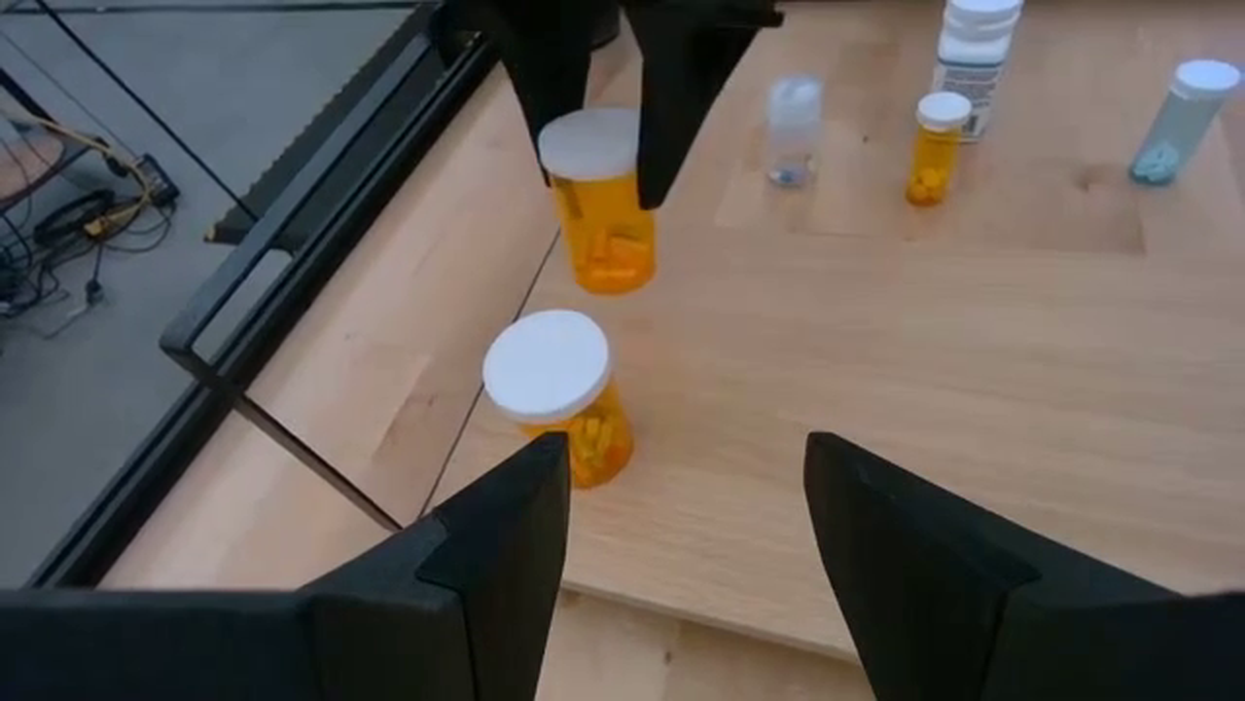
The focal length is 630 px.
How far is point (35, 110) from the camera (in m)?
2.266
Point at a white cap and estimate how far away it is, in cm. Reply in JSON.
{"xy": [547, 361], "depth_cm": 22.0}
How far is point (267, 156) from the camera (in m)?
2.272
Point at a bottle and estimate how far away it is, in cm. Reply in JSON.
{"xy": [1209, 78], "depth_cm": 31.3}
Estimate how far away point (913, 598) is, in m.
0.072
